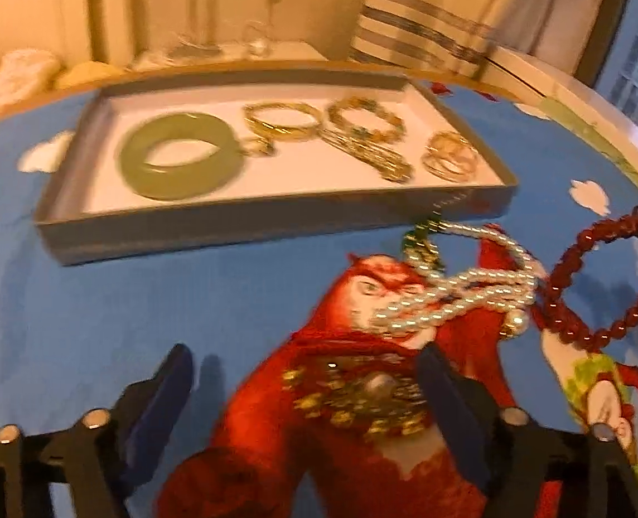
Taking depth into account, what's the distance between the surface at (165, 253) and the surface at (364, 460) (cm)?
13 cm

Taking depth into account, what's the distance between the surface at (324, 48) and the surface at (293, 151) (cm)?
96 cm

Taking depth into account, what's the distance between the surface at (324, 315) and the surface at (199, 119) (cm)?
16 cm

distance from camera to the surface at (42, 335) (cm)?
12 cm

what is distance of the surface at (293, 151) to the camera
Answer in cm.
23 cm

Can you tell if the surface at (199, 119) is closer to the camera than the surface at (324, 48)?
yep

